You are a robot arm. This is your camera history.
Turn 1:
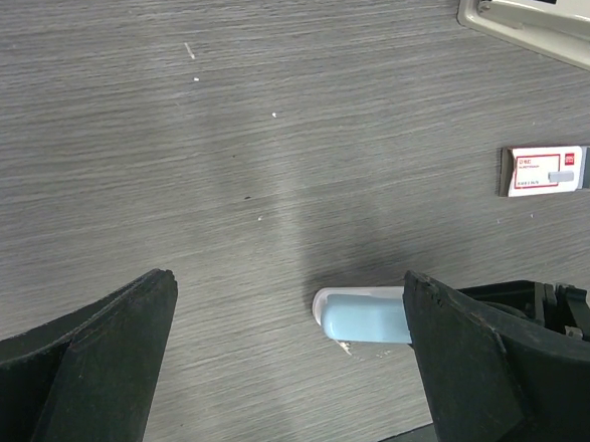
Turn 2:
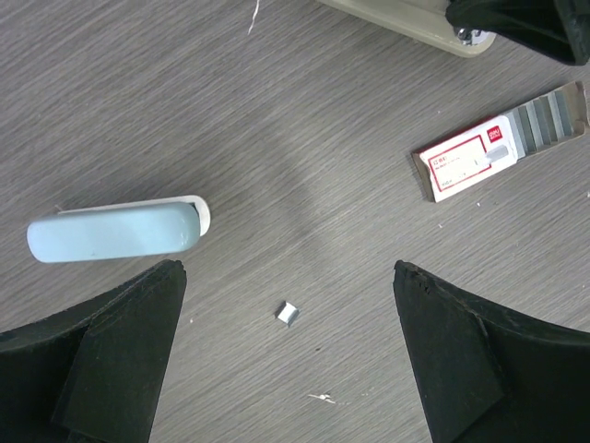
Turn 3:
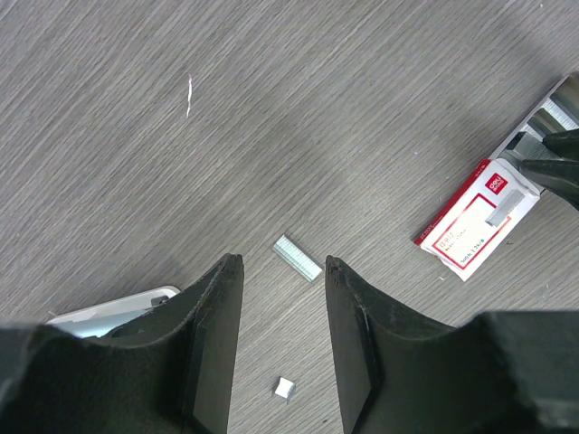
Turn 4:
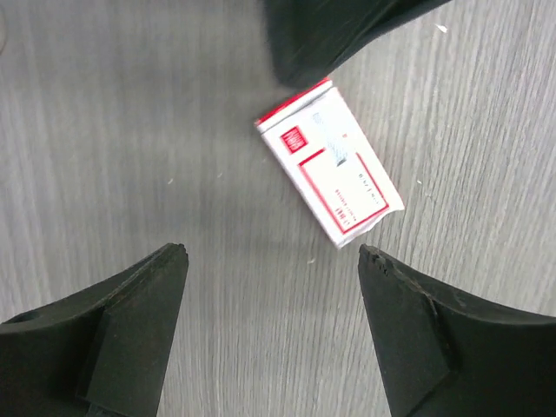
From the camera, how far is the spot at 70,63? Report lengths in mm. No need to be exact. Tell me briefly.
About 157 mm from the camera.

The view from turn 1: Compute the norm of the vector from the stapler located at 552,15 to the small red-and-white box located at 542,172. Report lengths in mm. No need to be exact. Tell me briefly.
Looks like 117 mm.

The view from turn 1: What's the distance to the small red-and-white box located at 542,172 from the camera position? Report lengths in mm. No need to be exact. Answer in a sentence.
It's 321 mm away.

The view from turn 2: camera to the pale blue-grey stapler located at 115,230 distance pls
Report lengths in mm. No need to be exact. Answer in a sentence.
That's 208 mm.

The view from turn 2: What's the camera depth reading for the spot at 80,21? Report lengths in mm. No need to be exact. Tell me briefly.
Roughly 229 mm from the viewpoint.

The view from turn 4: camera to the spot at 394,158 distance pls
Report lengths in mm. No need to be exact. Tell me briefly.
Roughly 168 mm.

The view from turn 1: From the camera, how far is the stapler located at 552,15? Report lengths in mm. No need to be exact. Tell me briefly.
Looks like 268 mm.

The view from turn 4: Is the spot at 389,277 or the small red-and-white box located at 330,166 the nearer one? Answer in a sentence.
The spot at 389,277 is nearer the lens.

